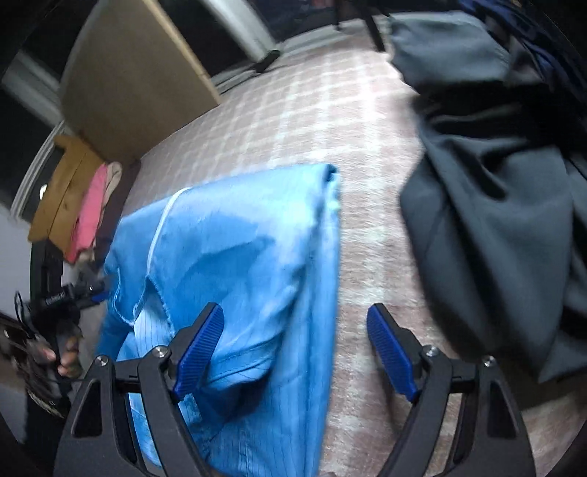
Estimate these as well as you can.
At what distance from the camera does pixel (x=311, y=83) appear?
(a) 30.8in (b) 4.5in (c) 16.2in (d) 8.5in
d
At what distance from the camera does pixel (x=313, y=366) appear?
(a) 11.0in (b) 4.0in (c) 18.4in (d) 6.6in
b
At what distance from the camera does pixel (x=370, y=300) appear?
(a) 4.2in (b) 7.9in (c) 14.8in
a
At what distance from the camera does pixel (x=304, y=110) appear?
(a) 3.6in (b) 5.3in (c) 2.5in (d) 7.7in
d
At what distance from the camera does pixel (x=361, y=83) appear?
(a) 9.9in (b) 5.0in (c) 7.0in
c
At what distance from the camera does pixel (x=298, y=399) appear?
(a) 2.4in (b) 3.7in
b
